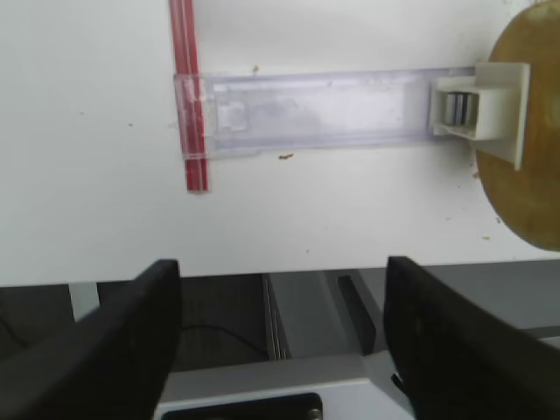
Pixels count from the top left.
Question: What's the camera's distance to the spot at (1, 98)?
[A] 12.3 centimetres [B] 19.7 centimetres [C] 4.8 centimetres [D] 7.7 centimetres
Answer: B

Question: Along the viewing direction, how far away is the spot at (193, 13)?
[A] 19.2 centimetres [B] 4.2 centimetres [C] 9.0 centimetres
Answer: A

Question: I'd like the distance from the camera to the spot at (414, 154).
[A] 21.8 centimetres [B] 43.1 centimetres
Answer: A

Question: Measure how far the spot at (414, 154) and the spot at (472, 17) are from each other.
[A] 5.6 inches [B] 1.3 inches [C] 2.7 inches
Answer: C

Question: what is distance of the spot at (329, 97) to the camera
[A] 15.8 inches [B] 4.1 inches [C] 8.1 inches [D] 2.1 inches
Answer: C

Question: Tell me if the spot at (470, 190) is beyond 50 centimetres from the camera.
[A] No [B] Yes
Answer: A

